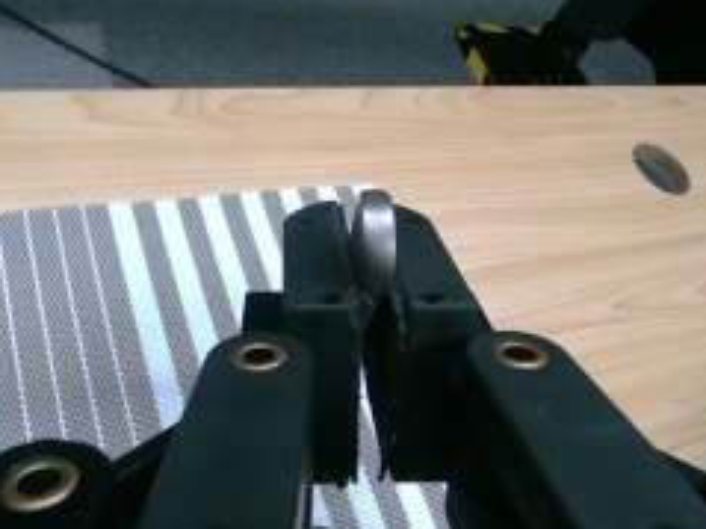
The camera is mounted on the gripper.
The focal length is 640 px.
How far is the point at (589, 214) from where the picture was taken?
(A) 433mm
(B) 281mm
A
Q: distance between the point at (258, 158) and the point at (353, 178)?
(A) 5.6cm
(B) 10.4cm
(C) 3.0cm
A
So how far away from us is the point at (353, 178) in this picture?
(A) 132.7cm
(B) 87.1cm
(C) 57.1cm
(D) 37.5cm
D
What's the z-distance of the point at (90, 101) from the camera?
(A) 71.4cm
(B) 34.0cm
B
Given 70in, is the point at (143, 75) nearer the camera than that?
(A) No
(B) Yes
B
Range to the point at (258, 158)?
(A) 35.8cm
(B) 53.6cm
A
